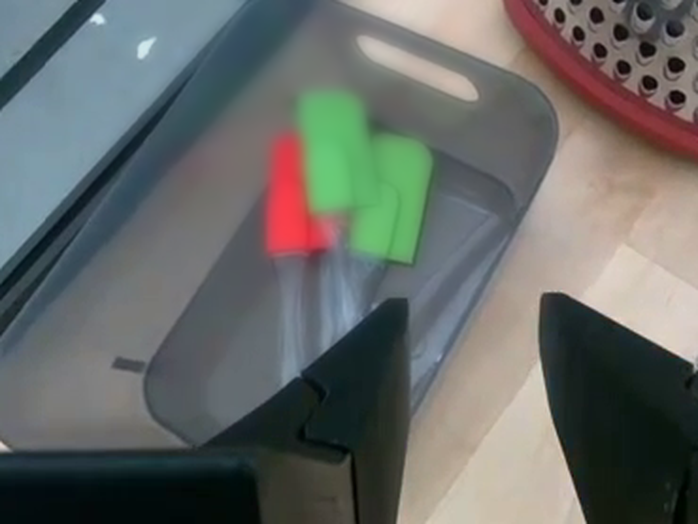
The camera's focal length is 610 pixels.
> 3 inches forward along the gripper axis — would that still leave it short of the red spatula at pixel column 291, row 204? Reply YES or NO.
YES
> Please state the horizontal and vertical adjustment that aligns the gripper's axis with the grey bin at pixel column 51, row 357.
Left 7.2 inches, down 4.3 inches
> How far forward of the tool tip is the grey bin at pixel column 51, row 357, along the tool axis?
5.9 inches
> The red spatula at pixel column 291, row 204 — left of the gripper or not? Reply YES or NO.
YES
